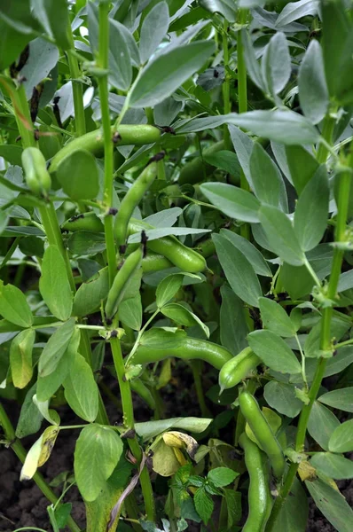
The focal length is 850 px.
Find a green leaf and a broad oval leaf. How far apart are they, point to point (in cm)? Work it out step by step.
Green leaf: at (277, 126), depth: about 67.5 cm
Broad oval leaf: at (168, 73), depth: about 71.5 cm
Offset across the image: about 10.0 cm
Depth offset = 71.5 - 67.5 = 4.0 cm
Straight-line distance = sqrt(offset across the image^2 + depth offset^2) = sqrt(10.0^2 + 4.0^2) = 10.8 cm
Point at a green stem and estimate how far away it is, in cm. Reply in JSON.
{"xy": [129, 425], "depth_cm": 87.2}
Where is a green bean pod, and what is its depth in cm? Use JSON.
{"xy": [98, 141], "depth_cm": 81.9}
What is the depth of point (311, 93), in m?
0.71
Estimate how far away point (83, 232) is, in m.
0.87
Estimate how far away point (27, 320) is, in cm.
85.3
